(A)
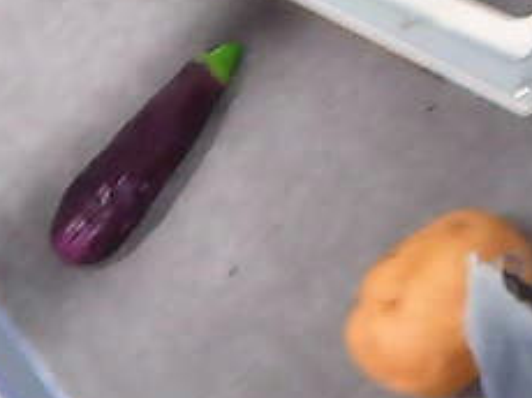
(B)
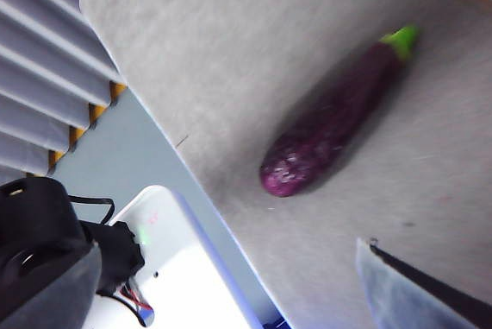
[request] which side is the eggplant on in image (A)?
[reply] left
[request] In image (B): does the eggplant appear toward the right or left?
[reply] right
